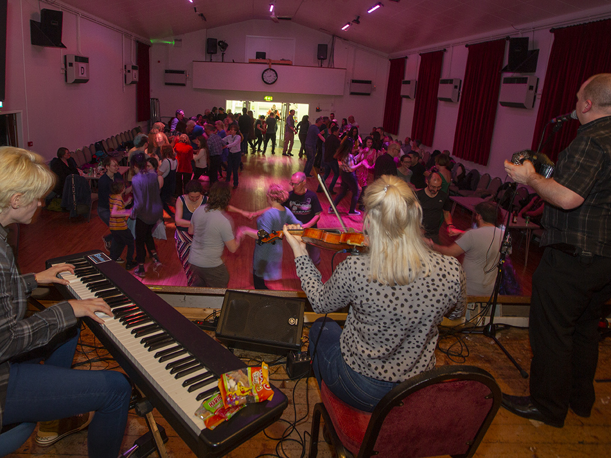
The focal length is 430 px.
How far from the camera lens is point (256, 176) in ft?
36.0

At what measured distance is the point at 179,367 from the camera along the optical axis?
153cm

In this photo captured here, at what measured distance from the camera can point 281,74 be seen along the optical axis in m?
16.3

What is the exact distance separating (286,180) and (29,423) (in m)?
9.14

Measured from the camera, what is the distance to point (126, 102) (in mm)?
12941

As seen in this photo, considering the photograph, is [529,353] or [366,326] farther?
[529,353]

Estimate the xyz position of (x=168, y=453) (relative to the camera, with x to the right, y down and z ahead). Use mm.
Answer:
(-658, 1078, 2007)

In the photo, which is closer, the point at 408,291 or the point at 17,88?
the point at 408,291

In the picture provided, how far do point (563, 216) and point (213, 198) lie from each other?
7.88ft

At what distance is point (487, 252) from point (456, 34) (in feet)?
30.5

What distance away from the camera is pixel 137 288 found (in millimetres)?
2008

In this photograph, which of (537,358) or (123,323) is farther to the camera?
(537,358)

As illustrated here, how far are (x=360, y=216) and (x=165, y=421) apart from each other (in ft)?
20.2

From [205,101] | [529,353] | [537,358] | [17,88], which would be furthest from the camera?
[205,101]

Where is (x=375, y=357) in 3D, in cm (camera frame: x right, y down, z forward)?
(27, 50, 167)

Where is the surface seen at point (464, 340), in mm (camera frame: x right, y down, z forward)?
(1149, 814, 3165)

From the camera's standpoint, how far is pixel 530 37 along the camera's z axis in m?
8.51

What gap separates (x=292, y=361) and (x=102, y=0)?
903cm

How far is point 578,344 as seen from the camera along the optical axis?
2367 millimetres

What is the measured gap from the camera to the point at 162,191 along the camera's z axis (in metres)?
7.00

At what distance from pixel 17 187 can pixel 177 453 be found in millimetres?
1415

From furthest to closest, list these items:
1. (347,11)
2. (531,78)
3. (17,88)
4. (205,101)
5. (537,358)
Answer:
(205,101) > (347,11) > (531,78) > (17,88) > (537,358)

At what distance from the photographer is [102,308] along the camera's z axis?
165cm
